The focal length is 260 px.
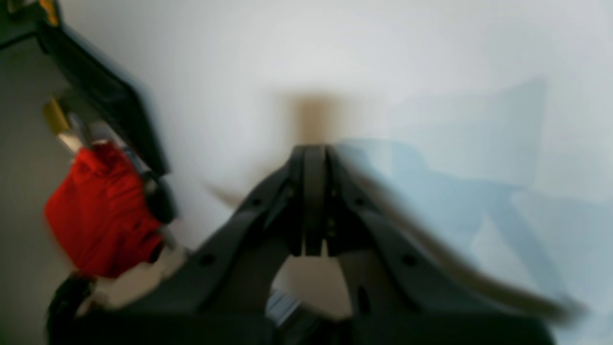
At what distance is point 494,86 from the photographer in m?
0.073

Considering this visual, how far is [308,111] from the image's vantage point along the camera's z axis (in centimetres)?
12.6

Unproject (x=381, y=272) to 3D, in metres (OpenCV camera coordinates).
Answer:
(0.017, 0.024, 0.064)

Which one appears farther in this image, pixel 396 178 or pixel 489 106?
pixel 396 178

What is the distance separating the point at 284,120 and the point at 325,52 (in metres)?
0.046

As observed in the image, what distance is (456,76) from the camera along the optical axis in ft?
0.257

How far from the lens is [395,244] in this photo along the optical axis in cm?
6.8

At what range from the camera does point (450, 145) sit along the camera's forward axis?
90mm

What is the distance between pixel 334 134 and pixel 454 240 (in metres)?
0.068

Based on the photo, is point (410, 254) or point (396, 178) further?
point (396, 178)

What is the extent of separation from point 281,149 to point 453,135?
3.69 inches

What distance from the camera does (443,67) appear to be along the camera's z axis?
80mm

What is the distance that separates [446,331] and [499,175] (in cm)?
6.4

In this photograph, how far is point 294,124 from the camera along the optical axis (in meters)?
0.137

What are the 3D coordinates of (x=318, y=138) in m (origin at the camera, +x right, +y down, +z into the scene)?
(0.004, -0.018, 0.130)

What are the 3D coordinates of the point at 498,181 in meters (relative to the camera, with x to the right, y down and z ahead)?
(0.062, 0.002, 0.085)

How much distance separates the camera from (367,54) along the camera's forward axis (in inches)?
3.68

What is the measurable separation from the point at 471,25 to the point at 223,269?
0.091 metres

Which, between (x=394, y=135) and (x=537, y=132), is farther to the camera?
(x=394, y=135)

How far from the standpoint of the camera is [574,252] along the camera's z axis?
0.080 m

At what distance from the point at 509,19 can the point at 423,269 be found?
6.6cm
